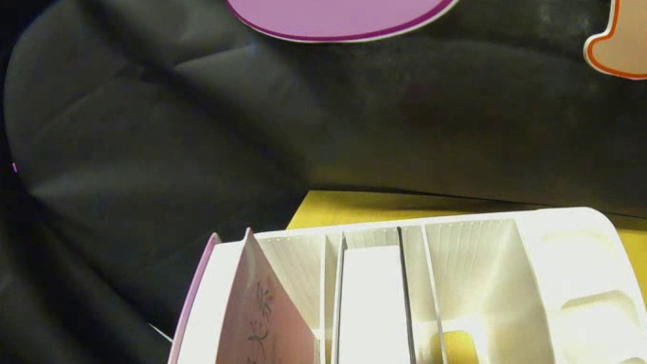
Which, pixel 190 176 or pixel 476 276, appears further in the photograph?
pixel 190 176

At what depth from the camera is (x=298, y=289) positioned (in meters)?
0.271

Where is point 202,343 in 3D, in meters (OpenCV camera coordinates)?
(-0.063, 0.082, 0.119)

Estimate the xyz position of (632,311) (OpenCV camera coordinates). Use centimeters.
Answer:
(24.7, 10.1, 12.5)

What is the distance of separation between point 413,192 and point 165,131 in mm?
401

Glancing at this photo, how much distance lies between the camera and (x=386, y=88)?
1.038 ft

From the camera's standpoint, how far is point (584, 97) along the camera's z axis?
23.0 cm

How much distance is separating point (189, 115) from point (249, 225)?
260mm

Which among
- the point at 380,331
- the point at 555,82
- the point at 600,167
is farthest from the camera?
the point at 600,167

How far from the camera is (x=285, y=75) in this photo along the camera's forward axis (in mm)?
350

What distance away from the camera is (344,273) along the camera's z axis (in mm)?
154

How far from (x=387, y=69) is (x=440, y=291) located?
270 millimetres

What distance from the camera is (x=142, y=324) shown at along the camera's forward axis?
0.464 m

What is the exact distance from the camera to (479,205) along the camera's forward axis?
44.9cm

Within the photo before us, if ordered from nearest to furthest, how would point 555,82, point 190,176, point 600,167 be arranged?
1. point 555,82
2. point 600,167
3. point 190,176

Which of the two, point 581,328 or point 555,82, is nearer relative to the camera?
point 581,328

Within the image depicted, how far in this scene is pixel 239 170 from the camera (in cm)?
50.2

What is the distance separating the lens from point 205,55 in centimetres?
34.1

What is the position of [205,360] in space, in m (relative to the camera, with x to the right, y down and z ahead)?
(-0.060, 0.087, 0.110)

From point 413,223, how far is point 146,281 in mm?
505

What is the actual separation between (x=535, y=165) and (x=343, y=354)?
359 millimetres

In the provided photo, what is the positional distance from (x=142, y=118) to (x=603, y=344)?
601mm
